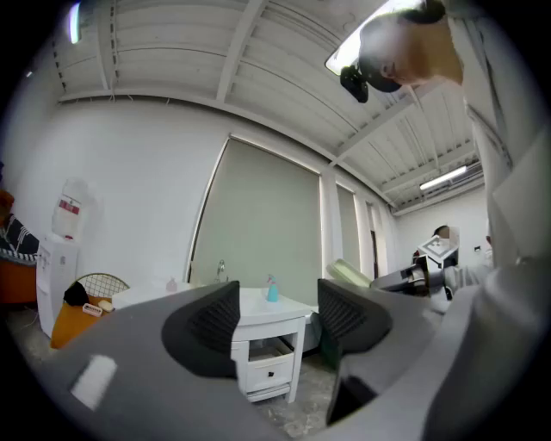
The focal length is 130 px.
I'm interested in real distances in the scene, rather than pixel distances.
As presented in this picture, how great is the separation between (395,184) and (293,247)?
2.96 m

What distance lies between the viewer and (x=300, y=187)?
6.025 feet

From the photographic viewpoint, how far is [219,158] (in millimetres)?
1330

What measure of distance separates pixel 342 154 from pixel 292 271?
188.9cm

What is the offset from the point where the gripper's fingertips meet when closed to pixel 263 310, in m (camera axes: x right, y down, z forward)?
(-0.079, 0.437, 0.506)

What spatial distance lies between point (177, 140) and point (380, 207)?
4060mm

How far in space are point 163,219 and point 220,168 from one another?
0.80 m

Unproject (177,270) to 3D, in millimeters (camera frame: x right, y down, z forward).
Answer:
(-716, 363, 770)

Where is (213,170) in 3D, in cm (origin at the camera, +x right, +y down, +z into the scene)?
(-67.2, -52.2, 125.8)

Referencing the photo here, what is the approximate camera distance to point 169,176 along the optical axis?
2.948 feet

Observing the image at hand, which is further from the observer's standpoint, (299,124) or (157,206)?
(299,124)

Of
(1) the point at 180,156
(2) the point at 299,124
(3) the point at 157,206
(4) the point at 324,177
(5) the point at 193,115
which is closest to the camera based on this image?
(3) the point at 157,206

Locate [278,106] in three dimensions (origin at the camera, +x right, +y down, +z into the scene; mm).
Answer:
(20, -1473, 1366)

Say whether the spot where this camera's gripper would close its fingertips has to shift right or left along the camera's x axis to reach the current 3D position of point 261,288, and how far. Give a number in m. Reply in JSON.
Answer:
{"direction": "left", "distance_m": 0.142}

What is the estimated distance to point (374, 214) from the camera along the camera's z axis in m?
2.76

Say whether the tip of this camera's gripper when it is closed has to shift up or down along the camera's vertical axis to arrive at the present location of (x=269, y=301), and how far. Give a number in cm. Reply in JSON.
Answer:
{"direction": "down", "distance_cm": 53.6}

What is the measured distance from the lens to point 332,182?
2000 mm

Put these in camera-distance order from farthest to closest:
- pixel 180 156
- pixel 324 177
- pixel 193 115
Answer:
pixel 324 177 → pixel 193 115 → pixel 180 156

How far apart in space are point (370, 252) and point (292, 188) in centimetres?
182.2

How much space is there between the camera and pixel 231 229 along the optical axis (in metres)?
1.20

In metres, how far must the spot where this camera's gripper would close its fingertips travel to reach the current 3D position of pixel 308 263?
1.54

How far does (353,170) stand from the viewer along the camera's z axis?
2.14 m

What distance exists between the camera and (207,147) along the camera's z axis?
1137 mm

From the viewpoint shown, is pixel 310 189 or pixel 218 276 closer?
pixel 218 276

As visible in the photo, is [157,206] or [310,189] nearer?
[157,206]

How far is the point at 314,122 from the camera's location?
61.20 inches

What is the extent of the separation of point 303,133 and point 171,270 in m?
2.25
